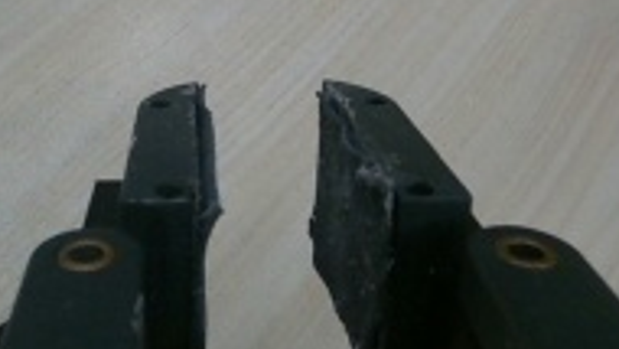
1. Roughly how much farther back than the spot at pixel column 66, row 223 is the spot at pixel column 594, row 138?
around 60 millimeters
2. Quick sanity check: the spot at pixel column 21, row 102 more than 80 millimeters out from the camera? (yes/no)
yes
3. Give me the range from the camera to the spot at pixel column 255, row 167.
around 164 millimeters
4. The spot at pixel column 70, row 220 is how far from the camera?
around 145 millimeters
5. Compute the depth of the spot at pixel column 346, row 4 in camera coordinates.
around 192 millimeters
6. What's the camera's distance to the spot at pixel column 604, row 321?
around 65 millimeters
